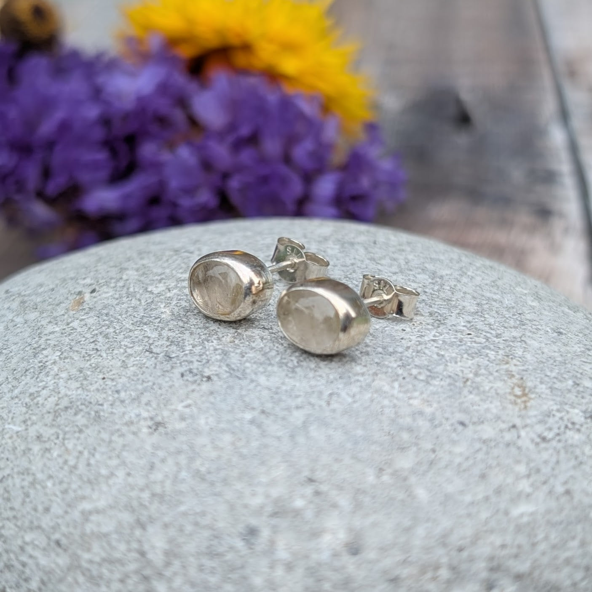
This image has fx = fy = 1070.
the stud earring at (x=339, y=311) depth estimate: 92 mm.
